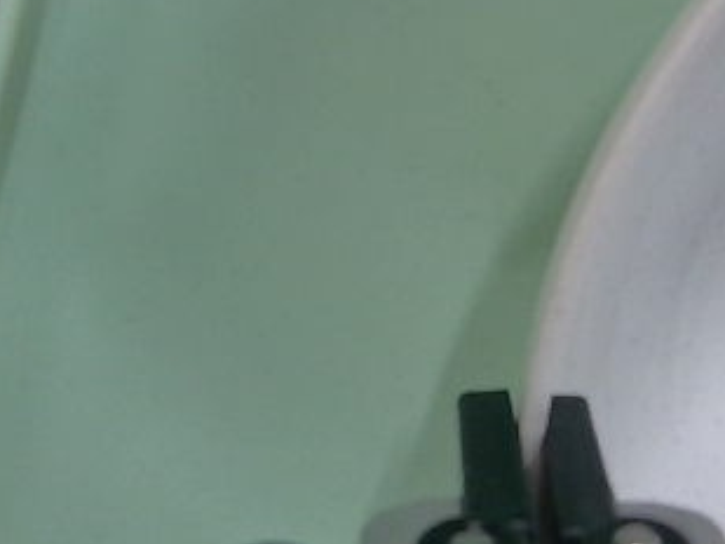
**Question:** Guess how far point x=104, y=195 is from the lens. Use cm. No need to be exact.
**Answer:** 17cm.

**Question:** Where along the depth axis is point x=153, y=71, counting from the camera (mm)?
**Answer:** 167mm.

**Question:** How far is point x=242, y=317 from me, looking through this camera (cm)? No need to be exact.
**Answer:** 19cm.

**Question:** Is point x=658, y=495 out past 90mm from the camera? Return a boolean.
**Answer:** True

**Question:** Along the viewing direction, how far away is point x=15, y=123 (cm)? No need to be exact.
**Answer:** 16cm.

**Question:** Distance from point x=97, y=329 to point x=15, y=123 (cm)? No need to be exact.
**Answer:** 4cm.

